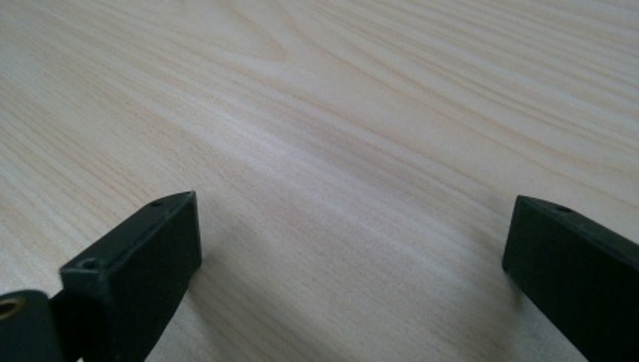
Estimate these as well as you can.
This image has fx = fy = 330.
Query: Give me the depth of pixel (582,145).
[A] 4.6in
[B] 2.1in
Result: A
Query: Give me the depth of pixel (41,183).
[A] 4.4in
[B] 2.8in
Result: A
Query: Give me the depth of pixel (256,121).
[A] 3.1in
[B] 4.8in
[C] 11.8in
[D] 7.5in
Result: B
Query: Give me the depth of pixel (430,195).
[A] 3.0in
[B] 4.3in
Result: B
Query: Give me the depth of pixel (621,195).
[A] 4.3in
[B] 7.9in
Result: A
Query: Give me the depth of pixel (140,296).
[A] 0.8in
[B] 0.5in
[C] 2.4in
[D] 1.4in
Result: C
